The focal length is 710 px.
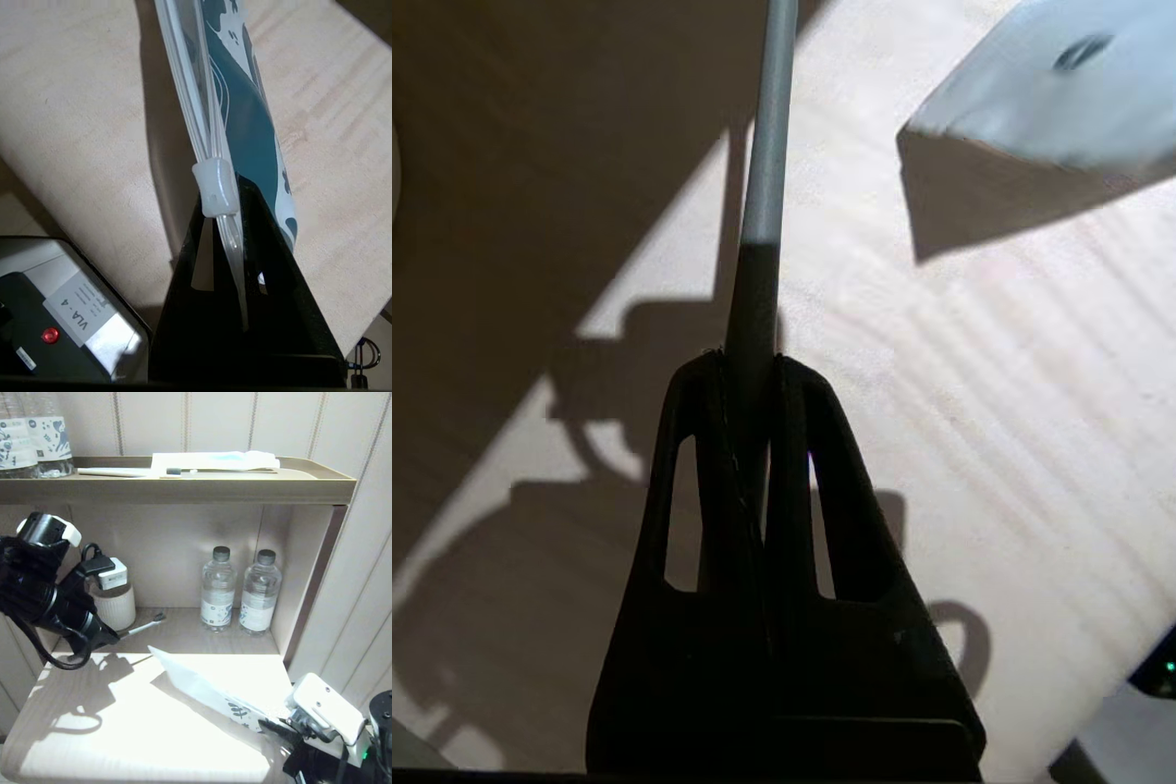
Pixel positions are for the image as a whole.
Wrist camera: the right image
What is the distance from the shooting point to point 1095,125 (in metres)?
0.209

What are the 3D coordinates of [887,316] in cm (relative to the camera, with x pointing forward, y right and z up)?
(21.3, 2.9, 2.2)

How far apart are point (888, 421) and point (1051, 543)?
0.200 ft

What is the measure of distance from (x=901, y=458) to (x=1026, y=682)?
7.8 centimetres

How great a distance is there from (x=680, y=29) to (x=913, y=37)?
0.067m

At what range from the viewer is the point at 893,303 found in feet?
0.701

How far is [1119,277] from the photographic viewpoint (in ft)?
0.721

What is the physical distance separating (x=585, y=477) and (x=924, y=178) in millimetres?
132

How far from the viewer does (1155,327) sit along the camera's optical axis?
0.219 m

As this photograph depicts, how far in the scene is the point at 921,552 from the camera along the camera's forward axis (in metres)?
0.216

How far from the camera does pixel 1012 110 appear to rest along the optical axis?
0.210 m

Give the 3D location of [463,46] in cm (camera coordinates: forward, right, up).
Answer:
(19.5, -9.3, 10.1)

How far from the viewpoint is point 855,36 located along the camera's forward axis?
0.679 ft

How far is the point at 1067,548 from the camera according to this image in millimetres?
221
